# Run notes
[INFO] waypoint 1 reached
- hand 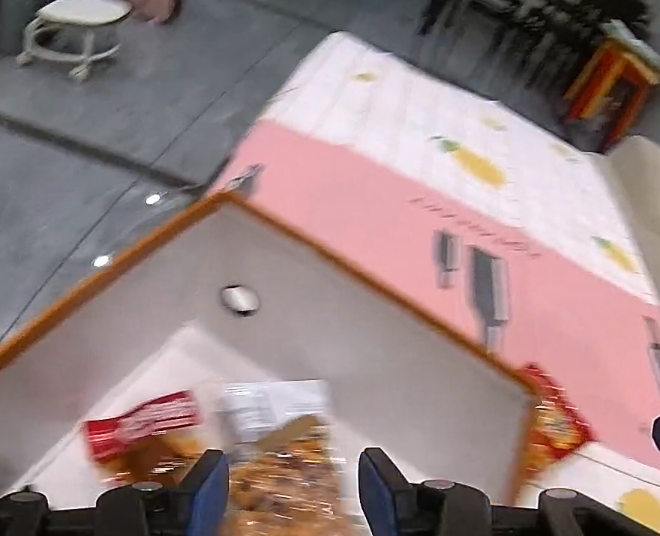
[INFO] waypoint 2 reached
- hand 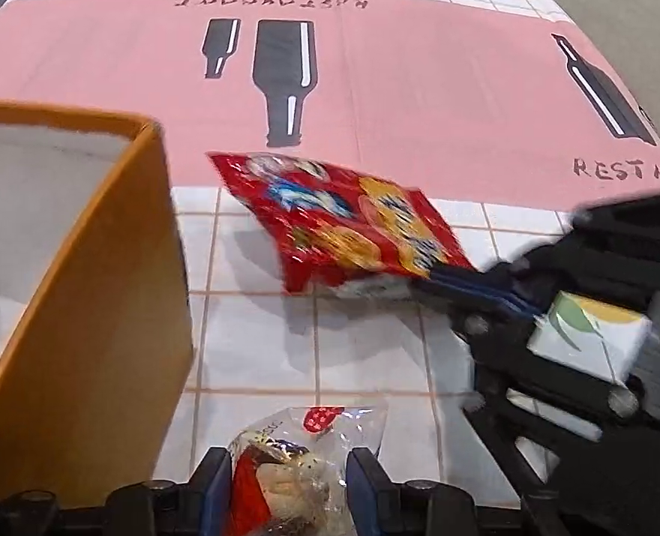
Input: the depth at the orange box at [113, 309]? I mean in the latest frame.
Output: 13.2 cm
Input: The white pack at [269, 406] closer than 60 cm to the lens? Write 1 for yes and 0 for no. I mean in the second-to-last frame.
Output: 1
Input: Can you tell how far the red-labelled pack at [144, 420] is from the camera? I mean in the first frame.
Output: 29.4 cm
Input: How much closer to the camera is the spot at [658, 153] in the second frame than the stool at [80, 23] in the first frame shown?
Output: 90.6 cm
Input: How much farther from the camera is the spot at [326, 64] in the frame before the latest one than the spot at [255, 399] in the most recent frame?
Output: 64.0 cm
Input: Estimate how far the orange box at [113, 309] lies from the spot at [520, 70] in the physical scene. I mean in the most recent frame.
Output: 39.1 cm
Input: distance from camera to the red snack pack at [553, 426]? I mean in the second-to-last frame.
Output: 39.5 cm
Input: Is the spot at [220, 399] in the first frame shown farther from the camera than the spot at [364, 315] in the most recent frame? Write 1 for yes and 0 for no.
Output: 1
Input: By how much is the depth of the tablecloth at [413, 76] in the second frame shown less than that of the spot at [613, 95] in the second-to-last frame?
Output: 212.0 cm
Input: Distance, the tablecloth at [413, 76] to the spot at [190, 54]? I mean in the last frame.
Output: 16.1 cm
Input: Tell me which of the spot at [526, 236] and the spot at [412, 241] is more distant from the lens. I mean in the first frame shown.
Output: The spot at [526, 236]
